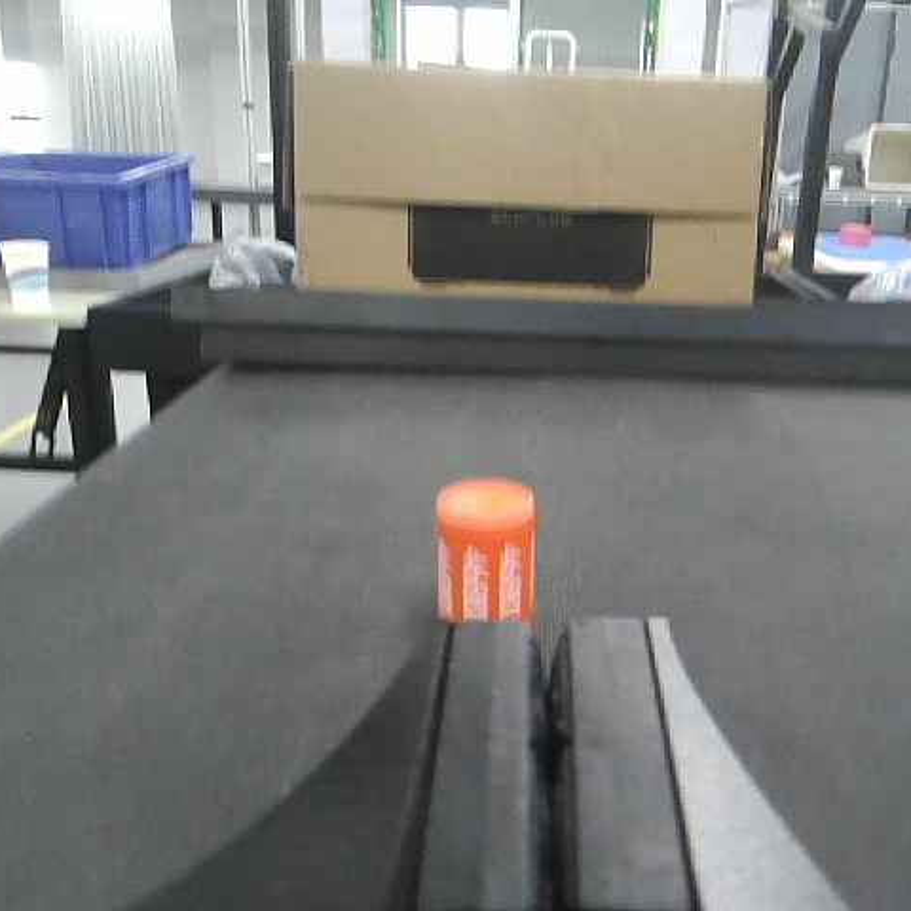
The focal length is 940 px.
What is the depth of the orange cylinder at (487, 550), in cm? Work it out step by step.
True size ≈ 4.5 cm
Edge pixels: (437, 550), (534, 550)
Apparent size = 534 − 437 = 97 px
Depth = focal length × true size ÷ apparent size = 940 × 4.5 ÷ 97 = 43.6 cm
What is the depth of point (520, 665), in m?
0.098
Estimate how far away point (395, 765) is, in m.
0.083
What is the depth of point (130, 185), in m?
1.384
